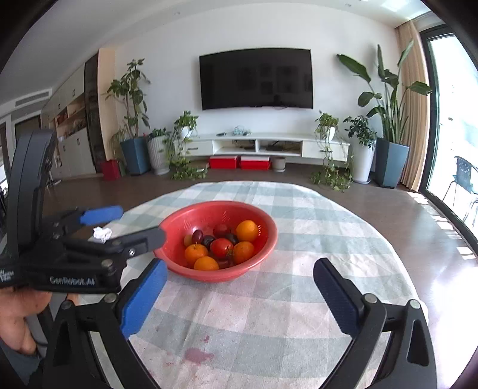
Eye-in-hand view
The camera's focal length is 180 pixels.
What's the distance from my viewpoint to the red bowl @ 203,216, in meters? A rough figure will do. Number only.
0.36
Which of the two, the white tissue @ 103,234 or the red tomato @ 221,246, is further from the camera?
white tissue
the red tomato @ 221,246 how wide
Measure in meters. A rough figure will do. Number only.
0.03
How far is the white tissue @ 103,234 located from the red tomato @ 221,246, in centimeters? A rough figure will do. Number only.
29
